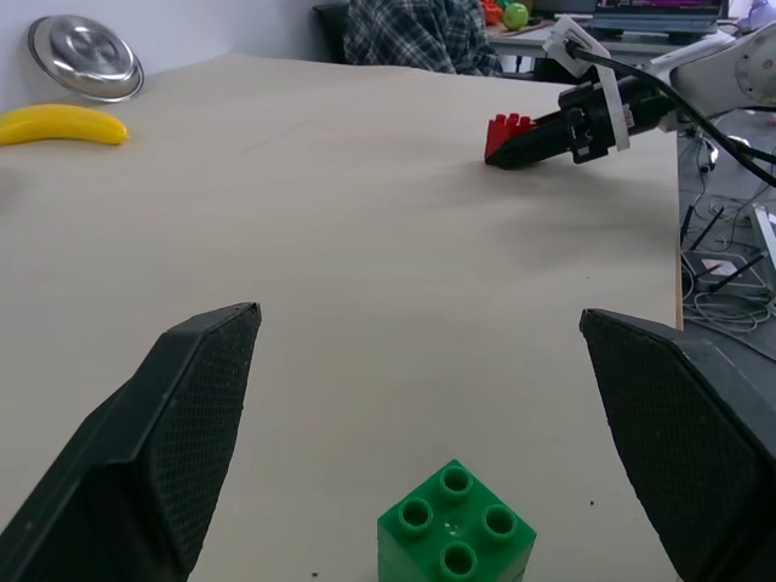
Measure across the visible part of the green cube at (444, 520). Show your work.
Real size ≈ 3.9 cm
Edges: (378, 520), (521, 520)
Size in pixels = 521 - 378 = 143 px
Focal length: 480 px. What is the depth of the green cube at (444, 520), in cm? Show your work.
Distance from the camera = focal length * real size / size in pixels = 480 * 3.9 / 143 = 13.1 cm
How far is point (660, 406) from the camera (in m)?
0.074
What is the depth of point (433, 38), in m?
0.941
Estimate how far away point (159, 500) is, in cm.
6.0
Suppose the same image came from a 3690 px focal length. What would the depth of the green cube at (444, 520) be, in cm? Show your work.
Distance from the camera = focal length * real size / size in pixels = 3690 * 3.9 / 143 = 100.6 cm
